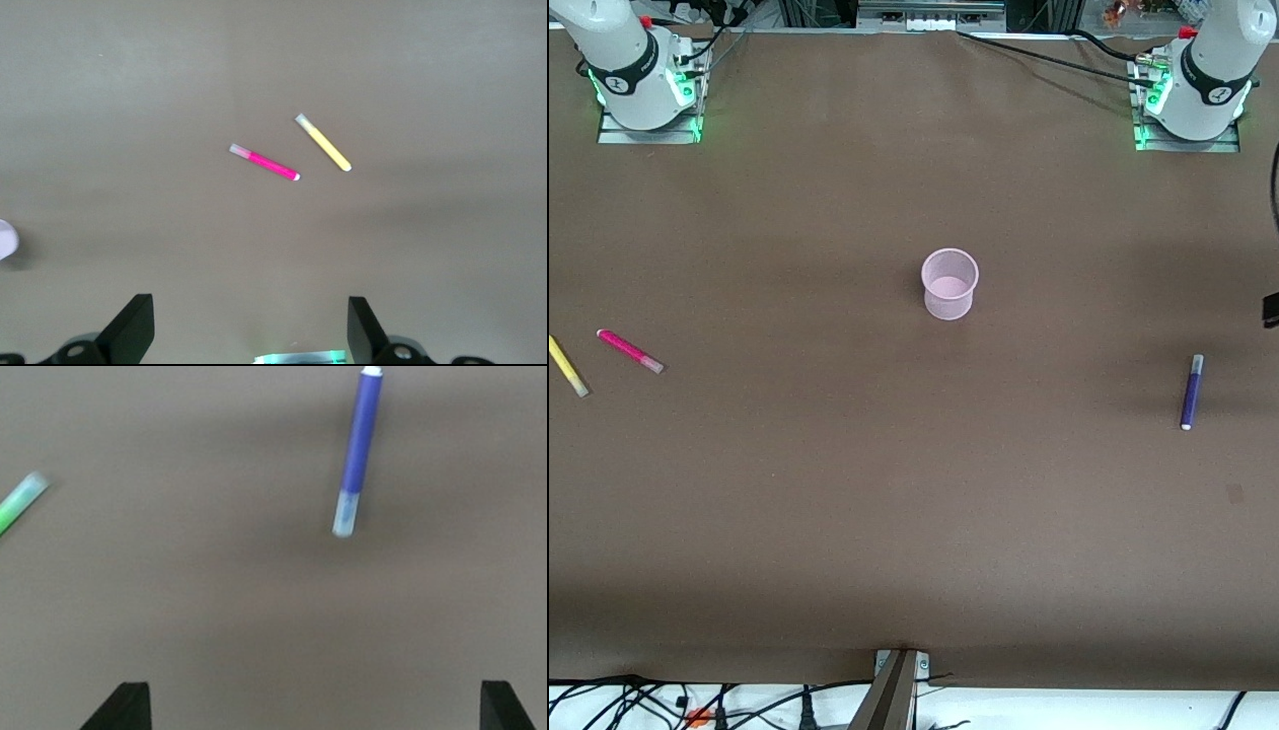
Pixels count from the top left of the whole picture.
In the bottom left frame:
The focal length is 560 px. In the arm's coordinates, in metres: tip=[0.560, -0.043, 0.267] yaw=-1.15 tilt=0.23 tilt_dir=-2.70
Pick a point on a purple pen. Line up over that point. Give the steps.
Purple pen: at (358, 452)
Spot straight below the gripper: (335, 449)
Offset right in the image ~ 0.017 m
Offset up in the image ~ 0.000 m
Image right, in the arm's axes = (cos(yaw), sin(yaw)) = (cos(-1.15), sin(-1.15)) = (0.408, -0.913)
Image up, in the arm's axes = (-sin(yaw), cos(yaw)) = (0.913, 0.408)
Move = offset right * image right + offset up * image up = 0.017 * (0.408, -0.913) + 0.000 * (0.913, 0.408) = (0.007, -0.016) m
Target = tip + move = (0.560, -0.043) + (0.007, -0.016) = (0.567, -0.059) m
Distance to move = sqrt(0.007**2 + (-0.016)**2) = 0.017 m
Lined up before moving (within 0.02 m)? 0.017 < 0.02, so yes
